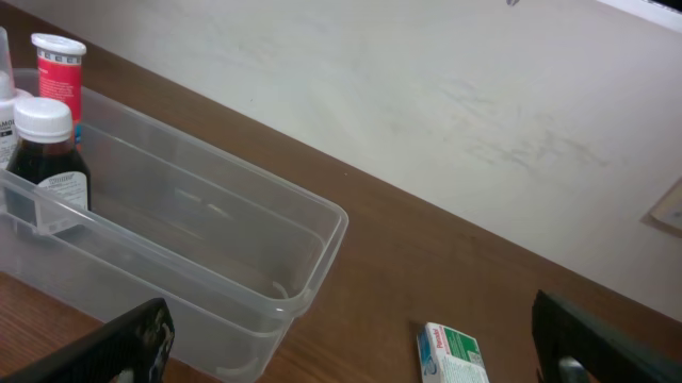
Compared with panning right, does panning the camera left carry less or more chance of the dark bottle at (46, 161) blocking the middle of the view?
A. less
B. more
B.

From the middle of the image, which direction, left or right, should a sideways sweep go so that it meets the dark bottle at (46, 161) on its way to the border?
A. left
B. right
A.

